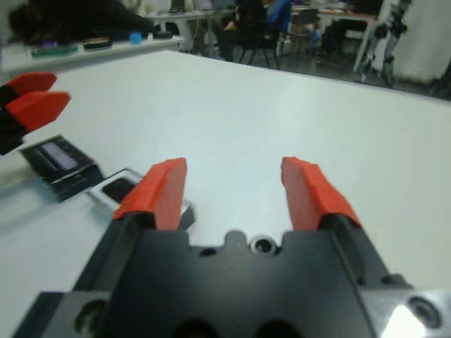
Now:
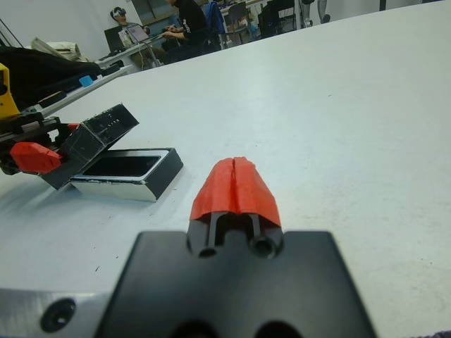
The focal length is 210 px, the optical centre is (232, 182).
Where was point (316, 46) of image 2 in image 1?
[367, 119]
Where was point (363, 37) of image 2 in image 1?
[416, 132]
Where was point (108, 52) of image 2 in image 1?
[169, 8]
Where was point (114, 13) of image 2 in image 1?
out of view
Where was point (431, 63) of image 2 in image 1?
out of view
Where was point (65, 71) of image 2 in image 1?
[119, 20]
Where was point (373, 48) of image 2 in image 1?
[421, 154]
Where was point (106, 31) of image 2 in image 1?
out of view
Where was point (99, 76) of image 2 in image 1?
[150, 36]
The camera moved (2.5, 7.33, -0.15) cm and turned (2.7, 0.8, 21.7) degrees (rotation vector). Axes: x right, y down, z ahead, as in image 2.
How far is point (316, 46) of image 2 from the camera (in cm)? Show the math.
In image 1: (367, 119)
Lens distortion: small
Corrected for the turn = (367, 119) rotated by (-2.7, -0.8, -21.7) degrees = (331, 86)
Parallax in y = 86 - 46 = 40 px
Pixels from centre = 86 - 182 = -96 px
Depth = (focal length * move down - pixels from centre * move ahead) / parallax = (210 * 7.33 - (-96) * (-0.15)) / 40 = (1539.3 - 14.4) / 40 = 1524.9 / 40 = 38.1 cm
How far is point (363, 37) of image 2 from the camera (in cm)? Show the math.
In image 1: (416, 132)
Lens distortion: small
Corrected for the turn = (416, 132) rotated by (-2.7, -0.8, -21.7) degrees = (379, 81)
Parallax in y = 81 - 37 = 44 px
Pixels from centre = 81 - 182 = -101 px
Depth = (focal length * move down - pixels from centre * move ahead) / parallax = (210 * 7.33 - (-101) * (-0.15)) / 44 = (1539.3 - 15.15) / 44 = 1524.15 / 44 = 34.6 cm
